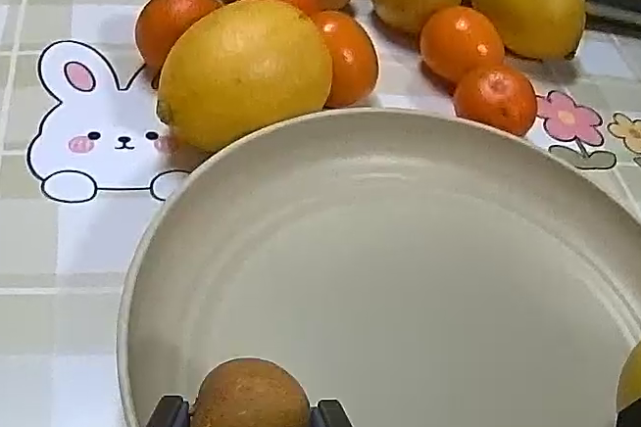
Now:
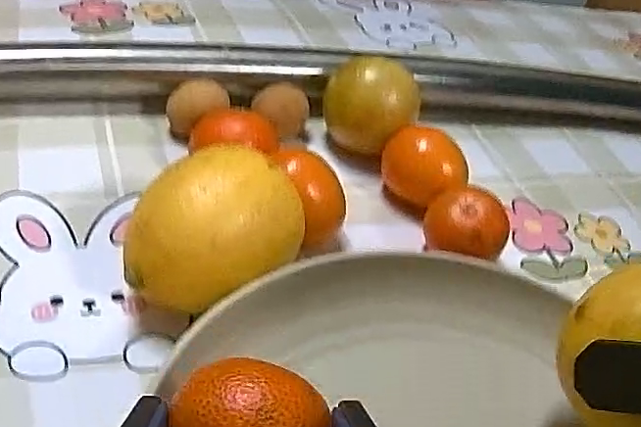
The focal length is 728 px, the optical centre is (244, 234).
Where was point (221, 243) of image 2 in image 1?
[245, 82]
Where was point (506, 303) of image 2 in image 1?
[523, 173]
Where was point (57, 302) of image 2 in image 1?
[94, 136]
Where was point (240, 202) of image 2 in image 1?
[268, 46]
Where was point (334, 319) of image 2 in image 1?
[353, 169]
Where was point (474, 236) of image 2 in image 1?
[501, 109]
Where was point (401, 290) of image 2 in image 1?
[421, 149]
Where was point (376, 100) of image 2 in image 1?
out of view
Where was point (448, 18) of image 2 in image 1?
out of view
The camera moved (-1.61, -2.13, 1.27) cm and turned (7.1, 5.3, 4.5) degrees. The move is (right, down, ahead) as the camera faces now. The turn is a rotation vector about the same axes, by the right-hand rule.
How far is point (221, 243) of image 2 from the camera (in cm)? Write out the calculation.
Same point in image 1: (245, 82)
Lens distortion: small
Without the rotation = (245, 82) rotated by (-7.1, -5.3, -4.5) degrees = (170, 177)
Shift in y = 177 - 243 = -66 px
Pixels from centre = 177 - 234 = -57 px
Depth = (focal length × move down - pixels from centre × move ahead) / shift = (728 × (-2.13) - (-57) × 1.27) / (-66) = (-1550.64 - (-72.39)) / (-66) = -1478.25 / (-66) = 22.4 cm
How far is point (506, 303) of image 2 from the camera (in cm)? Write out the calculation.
Same point in image 1: (523, 173)
Lens distortion: too large to triangulate
Depth ≈ 24.1 cm
